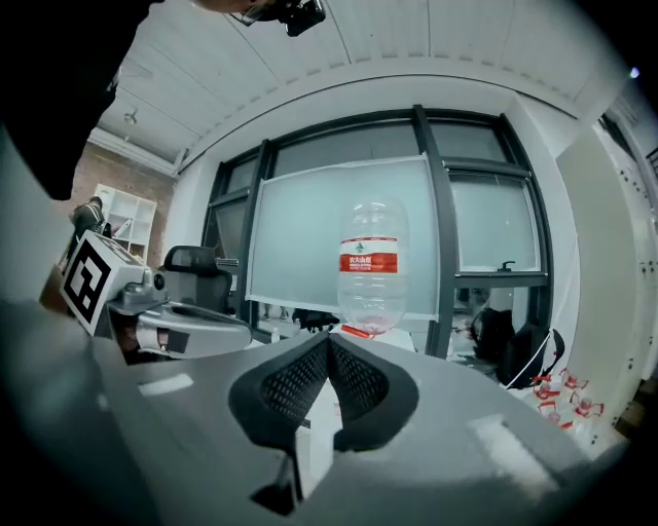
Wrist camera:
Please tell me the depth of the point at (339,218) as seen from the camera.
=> around 1164 mm
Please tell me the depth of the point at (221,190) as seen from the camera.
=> around 1826 mm
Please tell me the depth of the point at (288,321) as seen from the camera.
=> around 1340 mm
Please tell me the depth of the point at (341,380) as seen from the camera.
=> around 81 mm
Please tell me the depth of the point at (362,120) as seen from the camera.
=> around 1171 mm
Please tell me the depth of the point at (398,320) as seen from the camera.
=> around 436 mm
